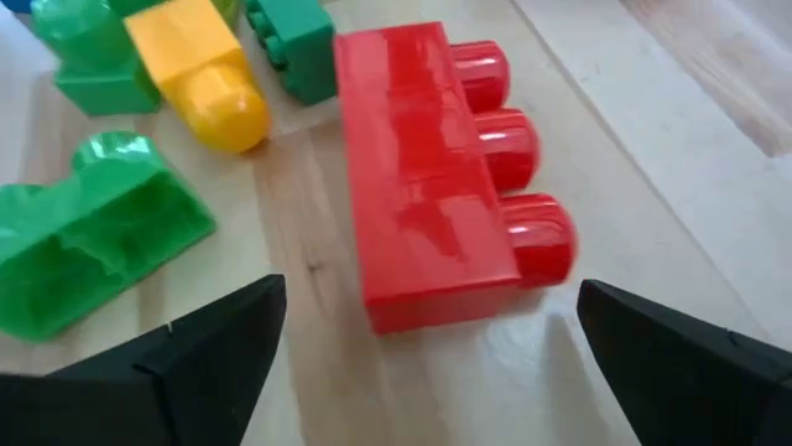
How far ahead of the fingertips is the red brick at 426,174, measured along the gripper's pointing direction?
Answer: 8 mm
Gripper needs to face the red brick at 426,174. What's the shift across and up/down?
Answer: left: 2 mm; up: 31 mm
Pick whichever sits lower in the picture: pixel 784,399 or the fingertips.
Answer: pixel 784,399
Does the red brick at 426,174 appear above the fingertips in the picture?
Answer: yes
